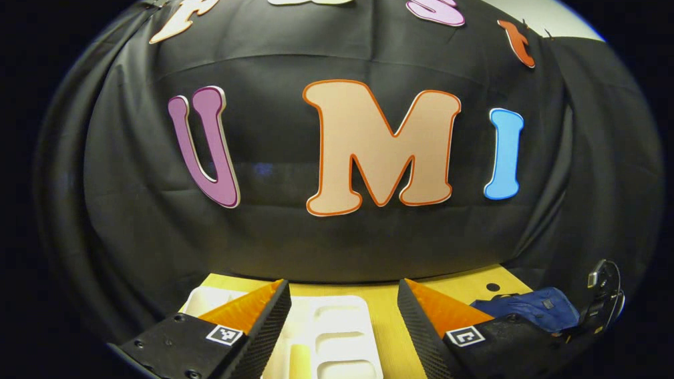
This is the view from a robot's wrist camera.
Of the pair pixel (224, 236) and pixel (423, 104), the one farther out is pixel (224, 236).
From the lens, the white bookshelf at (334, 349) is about twenty-nine centimetres away.
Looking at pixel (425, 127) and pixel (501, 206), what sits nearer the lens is pixel (425, 127).
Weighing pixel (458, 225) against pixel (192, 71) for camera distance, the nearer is pixel (192, 71).
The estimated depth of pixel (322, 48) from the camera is thirty-two centimetres.
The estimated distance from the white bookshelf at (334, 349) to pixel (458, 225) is forty-four centimetres.
